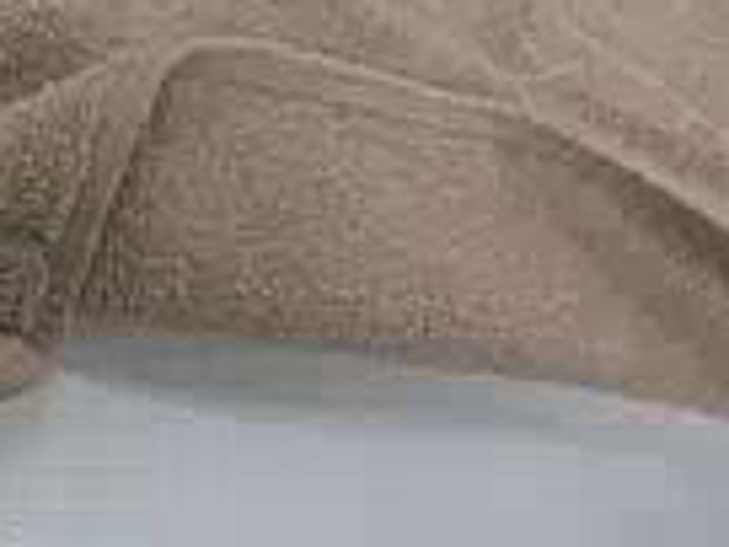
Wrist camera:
the spot at pixel x=624, y=217 distance from lens: 29.5 centimetres
sensor-to-spot at pixel x=18, y=2 distance: 21.8 centimetres
the spot at pixel x=629, y=265 depth beyond the spot at pixel x=179, y=136: 7.0 centimetres
range to the spot at pixel x=286, y=313: 23.6 centimetres
far object the spot at pixel x=18, y=394 vs the spot at pixel x=222, y=93: the spot at pixel x=222, y=93
